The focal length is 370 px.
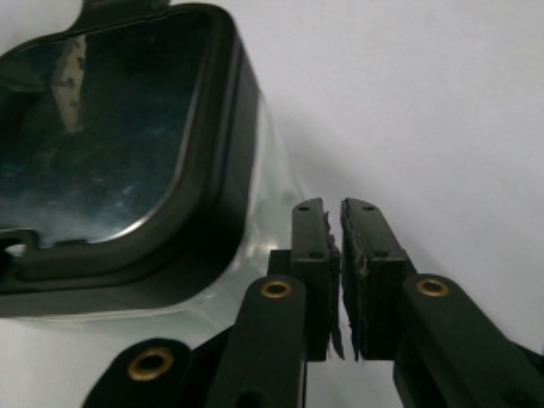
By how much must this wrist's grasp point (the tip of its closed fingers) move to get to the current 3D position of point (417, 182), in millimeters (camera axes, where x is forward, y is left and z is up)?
(36, -42, 15)

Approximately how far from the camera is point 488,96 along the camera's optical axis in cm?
16.0

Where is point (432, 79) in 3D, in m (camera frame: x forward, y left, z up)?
(0.174, -0.078, 0.061)

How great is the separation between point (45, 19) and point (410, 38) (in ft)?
0.987

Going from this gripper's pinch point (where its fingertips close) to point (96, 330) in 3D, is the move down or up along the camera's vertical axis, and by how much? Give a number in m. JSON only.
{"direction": "down", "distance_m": 0.045}

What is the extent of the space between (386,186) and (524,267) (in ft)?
0.189

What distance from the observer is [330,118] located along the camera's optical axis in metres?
0.179

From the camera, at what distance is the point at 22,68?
0.366 feet

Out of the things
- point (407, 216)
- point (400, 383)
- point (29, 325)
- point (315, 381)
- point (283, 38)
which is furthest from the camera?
point (283, 38)

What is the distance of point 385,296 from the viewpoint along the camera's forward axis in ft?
0.228

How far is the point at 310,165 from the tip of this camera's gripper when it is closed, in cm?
6.1

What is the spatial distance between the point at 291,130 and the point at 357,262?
11.7 centimetres

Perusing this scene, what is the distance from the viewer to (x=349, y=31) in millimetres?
209

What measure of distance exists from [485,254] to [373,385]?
60 millimetres

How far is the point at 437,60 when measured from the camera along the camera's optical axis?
0.589 feet

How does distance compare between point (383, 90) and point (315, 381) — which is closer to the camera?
point (315, 381)

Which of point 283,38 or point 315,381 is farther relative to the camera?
point 283,38

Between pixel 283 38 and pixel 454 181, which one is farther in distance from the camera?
pixel 283 38

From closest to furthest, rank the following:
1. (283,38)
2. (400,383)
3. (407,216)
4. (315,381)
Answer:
(400,383) → (315,381) → (407,216) → (283,38)

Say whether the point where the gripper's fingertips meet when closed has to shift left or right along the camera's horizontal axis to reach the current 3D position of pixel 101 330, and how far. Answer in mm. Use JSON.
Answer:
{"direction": "left", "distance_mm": 86}

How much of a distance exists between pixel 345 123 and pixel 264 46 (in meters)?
0.084

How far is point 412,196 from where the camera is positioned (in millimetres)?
145

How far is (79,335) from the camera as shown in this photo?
0.156 m

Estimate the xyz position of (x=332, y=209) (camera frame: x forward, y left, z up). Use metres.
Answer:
(0.151, -0.025, -0.002)

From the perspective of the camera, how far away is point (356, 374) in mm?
118

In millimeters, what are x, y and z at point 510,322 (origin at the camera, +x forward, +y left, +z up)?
(113, -77, -38)

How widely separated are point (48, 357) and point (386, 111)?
179 millimetres
